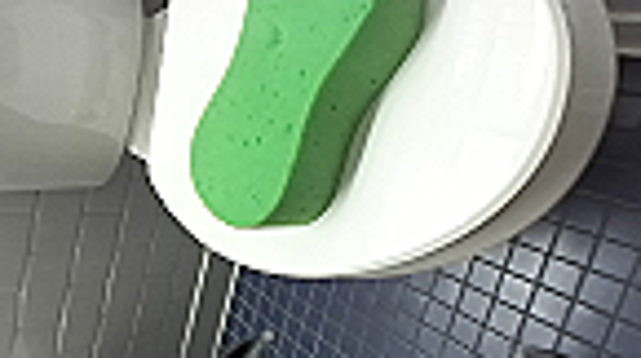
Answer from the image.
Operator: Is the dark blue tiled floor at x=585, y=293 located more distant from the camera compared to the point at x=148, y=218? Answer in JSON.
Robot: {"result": false}
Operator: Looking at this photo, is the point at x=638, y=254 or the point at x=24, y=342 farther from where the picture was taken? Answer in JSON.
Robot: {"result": "point at x=24, y=342"}
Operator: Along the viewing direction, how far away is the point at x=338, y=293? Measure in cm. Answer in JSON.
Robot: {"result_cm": 84.1}
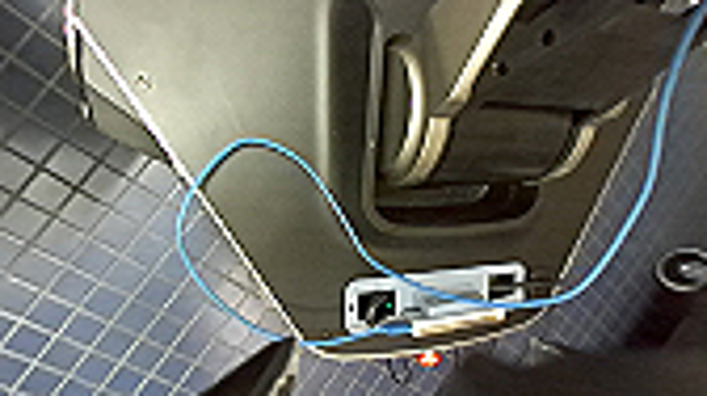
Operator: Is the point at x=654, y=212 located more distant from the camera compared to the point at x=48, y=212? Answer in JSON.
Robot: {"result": true}
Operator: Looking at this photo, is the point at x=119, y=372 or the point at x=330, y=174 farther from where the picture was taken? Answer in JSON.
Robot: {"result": "point at x=119, y=372"}
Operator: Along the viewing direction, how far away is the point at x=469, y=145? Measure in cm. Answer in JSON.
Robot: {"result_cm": 28.1}
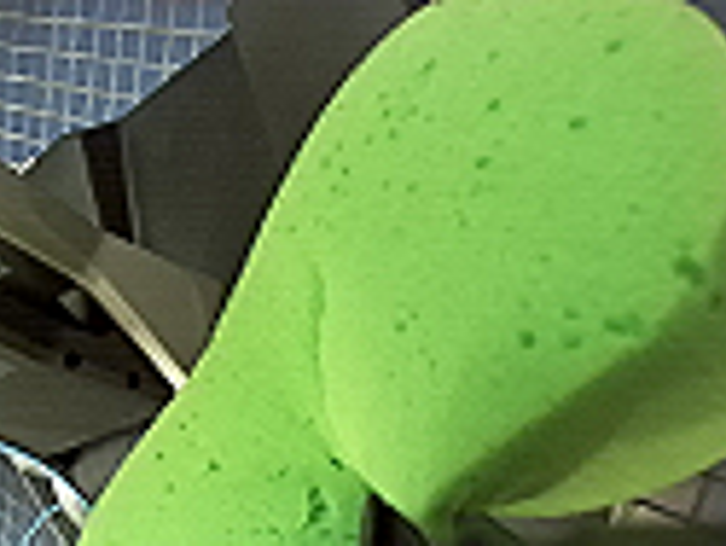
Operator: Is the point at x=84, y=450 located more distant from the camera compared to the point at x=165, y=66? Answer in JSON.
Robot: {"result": false}
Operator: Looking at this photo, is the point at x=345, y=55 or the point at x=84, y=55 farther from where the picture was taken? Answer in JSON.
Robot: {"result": "point at x=84, y=55"}
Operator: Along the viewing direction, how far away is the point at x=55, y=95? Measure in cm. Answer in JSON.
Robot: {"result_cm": 81.0}
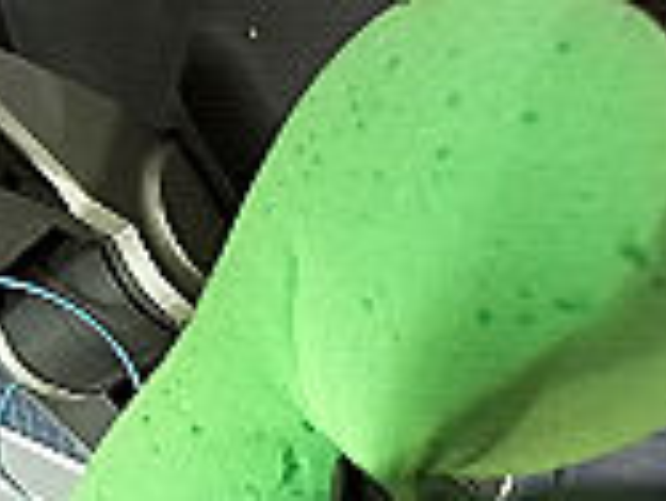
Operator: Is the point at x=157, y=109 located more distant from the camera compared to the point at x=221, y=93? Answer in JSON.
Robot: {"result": true}
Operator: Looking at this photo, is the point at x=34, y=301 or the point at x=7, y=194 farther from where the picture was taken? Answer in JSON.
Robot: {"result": "point at x=34, y=301"}
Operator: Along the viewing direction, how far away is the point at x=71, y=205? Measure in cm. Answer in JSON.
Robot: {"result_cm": 20.8}
